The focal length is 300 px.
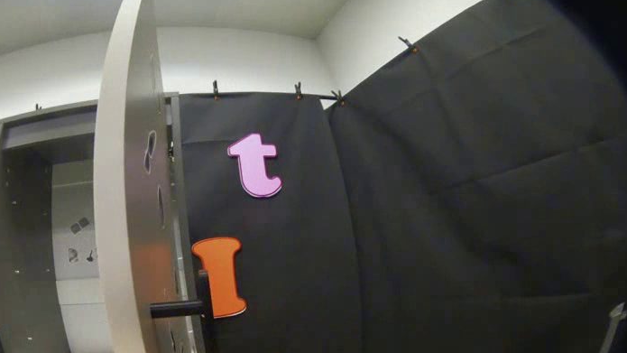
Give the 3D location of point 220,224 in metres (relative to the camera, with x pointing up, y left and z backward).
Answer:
(-0.184, 0.316, -0.962)

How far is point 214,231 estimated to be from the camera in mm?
946

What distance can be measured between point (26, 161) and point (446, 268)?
1.178 meters

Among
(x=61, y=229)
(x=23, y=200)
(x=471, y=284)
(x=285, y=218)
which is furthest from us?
(x=285, y=218)

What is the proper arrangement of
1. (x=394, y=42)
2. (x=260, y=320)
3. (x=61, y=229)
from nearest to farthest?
(x=61, y=229) < (x=260, y=320) < (x=394, y=42)

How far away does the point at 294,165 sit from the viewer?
1.141m

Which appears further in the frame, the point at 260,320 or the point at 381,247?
the point at 381,247

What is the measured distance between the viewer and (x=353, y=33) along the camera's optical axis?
1.596 meters

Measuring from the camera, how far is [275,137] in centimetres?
115.7

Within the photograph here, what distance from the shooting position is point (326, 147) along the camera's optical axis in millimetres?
1218

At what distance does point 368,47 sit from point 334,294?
143.9 centimetres

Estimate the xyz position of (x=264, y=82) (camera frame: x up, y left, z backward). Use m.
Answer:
(0.579, 0.222, -1.492)

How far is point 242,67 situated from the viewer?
1.484 metres

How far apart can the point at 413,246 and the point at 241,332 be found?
27.21 inches

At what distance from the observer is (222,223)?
96.5 centimetres

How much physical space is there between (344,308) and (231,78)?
1327 mm

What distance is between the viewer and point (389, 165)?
107.5 centimetres

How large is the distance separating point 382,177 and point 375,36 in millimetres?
978

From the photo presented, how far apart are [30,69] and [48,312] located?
152.5cm

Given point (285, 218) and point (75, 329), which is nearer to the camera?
point (75, 329)

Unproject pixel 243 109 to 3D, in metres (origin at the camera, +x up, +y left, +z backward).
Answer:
(0.318, 0.265, -1.155)

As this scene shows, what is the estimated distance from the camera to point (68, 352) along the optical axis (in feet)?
1.254
